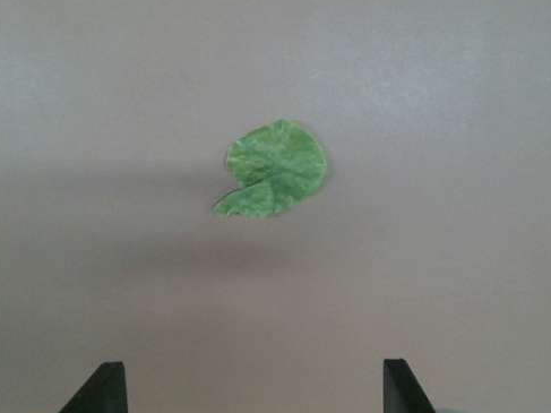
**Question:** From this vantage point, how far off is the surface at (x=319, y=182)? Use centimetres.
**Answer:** Depth: 52.4cm.

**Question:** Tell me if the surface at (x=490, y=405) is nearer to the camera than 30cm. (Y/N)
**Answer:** N

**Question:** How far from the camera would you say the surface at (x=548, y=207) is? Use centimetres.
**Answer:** I'd estimate 50.5cm.

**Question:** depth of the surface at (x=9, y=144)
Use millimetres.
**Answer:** It's roughly 551mm from the lens.

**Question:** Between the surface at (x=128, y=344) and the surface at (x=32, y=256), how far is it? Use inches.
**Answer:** 6.7in or so.

